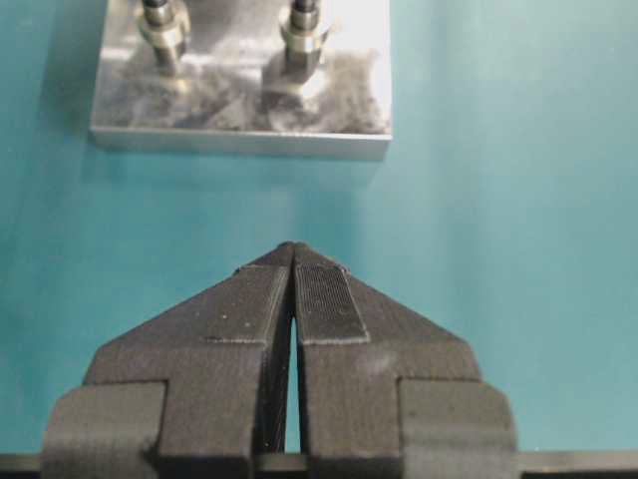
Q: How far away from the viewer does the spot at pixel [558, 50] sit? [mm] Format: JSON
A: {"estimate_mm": 318}
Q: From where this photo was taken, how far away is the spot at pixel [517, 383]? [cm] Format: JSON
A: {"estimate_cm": 26}
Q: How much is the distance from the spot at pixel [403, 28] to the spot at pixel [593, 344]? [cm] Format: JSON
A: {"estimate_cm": 18}
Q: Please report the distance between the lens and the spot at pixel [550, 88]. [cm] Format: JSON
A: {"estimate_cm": 31}
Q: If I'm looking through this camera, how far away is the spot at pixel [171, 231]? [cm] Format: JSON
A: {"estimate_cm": 28}
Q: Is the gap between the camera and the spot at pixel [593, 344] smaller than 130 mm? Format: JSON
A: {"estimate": false}
